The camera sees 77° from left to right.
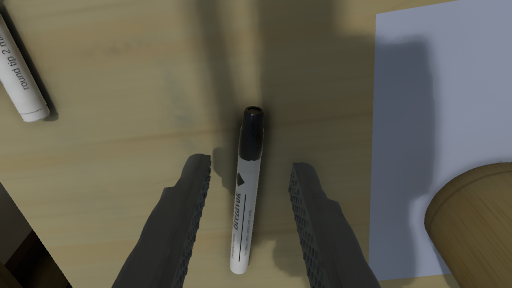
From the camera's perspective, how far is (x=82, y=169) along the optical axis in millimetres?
207

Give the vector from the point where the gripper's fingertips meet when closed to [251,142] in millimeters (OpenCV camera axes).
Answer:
(0, -16, 13)

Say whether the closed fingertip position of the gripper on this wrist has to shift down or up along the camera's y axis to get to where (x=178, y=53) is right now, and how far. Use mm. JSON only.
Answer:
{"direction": "up", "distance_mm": 62}

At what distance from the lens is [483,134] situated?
19.3 cm

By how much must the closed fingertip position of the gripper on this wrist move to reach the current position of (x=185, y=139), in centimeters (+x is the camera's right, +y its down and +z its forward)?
(-4.0, -1.8, 2.8)

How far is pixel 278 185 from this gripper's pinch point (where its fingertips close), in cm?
5.1

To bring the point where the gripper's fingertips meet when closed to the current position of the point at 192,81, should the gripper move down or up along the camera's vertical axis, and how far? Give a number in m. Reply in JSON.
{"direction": "up", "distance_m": 0.049}

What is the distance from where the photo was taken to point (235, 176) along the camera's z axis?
8.25 inches

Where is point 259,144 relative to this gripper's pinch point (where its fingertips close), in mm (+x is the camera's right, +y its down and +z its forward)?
(5, -15, 15)

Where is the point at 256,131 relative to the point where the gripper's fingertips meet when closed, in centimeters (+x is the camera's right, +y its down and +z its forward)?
(0.3, -2.2, 1.0)

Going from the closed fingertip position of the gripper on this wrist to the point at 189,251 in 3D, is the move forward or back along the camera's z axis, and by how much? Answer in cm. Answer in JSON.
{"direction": "back", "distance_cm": 5.6}

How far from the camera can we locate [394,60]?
0.556ft

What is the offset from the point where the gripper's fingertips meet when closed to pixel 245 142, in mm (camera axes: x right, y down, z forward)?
(-3, -16, 14)

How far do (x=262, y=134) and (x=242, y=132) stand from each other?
0.01 m

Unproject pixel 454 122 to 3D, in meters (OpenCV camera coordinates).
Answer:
(0.116, -0.013, 0.189)

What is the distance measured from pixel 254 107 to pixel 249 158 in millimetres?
29

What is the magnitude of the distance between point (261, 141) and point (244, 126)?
0.01m

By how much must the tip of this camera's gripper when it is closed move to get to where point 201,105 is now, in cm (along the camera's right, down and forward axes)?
(-2.8, -3.7, 1.6)

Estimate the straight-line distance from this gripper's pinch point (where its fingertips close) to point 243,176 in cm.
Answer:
2.6

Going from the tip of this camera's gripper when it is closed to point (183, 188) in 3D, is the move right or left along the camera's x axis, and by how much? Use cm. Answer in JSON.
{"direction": "left", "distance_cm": 2.6}
